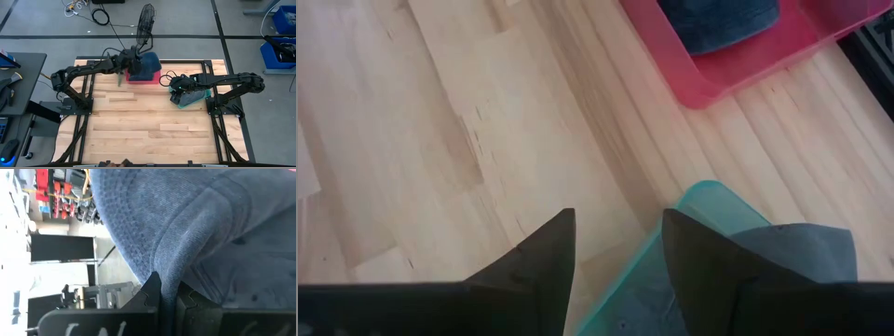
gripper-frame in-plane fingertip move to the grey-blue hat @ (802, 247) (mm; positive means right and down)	[106, 44]
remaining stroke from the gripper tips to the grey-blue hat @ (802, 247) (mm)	46
